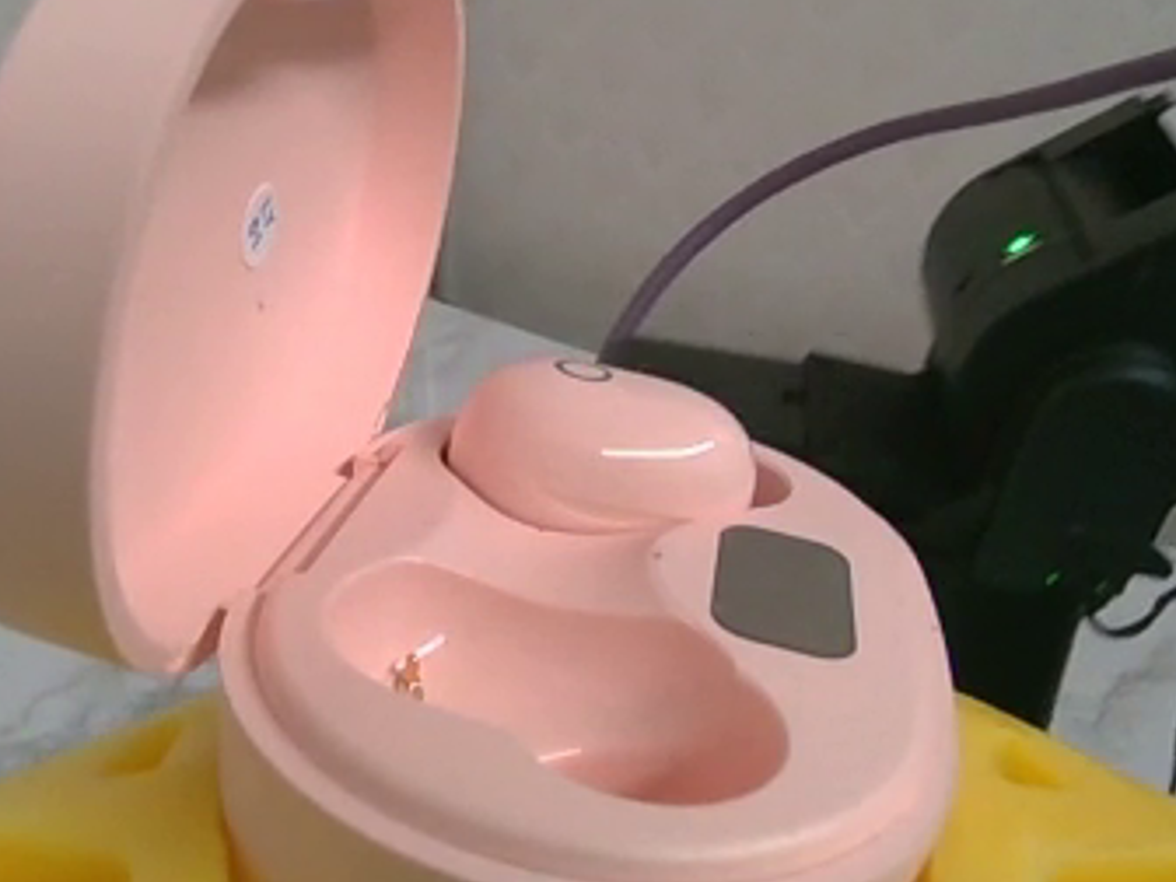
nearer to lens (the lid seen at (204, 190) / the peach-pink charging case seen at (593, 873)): The peach-pink charging case
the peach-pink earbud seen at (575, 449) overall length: 2 centimetres
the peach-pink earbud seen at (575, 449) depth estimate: 9 centimetres
